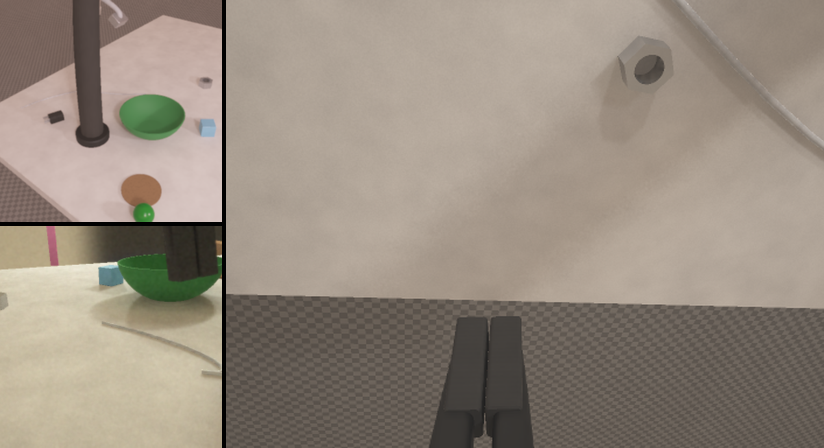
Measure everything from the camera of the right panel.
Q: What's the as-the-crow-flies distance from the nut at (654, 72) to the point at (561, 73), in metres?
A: Estimated: 0.039 metres.
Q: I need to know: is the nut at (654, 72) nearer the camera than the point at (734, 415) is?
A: yes
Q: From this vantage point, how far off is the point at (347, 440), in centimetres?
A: That's 167.4 centimetres.
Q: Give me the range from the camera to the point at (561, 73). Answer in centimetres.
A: I'd say 21.3 centimetres.
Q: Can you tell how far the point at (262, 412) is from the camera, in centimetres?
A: Looks like 153.1 centimetres.
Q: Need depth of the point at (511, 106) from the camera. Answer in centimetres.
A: 22.0 centimetres or so.
